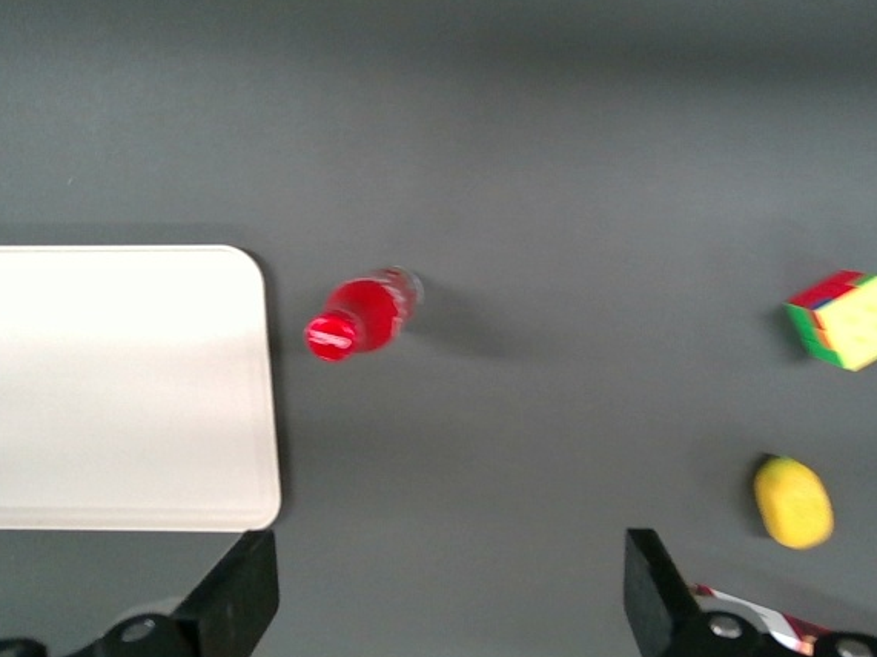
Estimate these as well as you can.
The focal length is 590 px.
Say the depth of the tray located at column 123, row 387. Tell me briefly.

I'd say 52.8 centimetres.

Say the depth of the bottle located at column 360, row 313. Tell me briefly.

I'd say 34.8 centimetres.

Say the depth of the lemon located at column 793, row 501. Tell me briefly.

I'd say 48.7 centimetres.

I need the length of the lemon located at column 793, row 501. Tell me briefly.

I'd put the lemon located at column 793, row 501 at 8.0 centimetres.

How wide is the lemon located at column 793, row 501, so I know how far to open the claw? Tell me briefly.

5.5 centimetres wide.

Estimate the real-world distance between the bottle located at column 360, row 313 and the lemon located at column 793, row 501. Tell me briefly.

Best guess: 38.8 centimetres.

